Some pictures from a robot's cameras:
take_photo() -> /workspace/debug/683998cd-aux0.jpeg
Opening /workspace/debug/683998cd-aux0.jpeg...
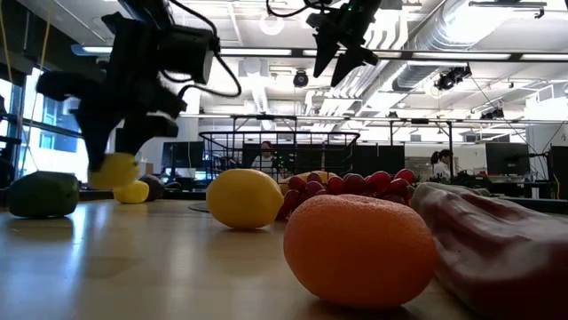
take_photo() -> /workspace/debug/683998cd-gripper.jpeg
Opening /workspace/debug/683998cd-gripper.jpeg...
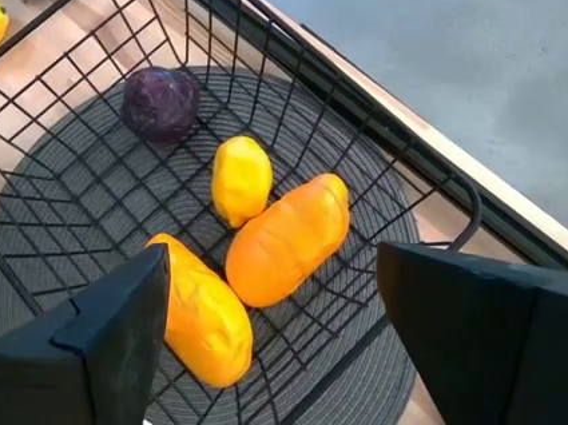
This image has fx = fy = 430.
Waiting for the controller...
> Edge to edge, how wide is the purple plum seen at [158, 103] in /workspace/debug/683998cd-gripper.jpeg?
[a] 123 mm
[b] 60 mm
[b] 60 mm
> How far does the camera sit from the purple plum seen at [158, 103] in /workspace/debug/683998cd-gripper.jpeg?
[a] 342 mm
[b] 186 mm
[a] 342 mm
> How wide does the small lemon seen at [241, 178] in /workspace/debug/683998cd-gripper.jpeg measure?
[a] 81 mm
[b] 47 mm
[b] 47 mm
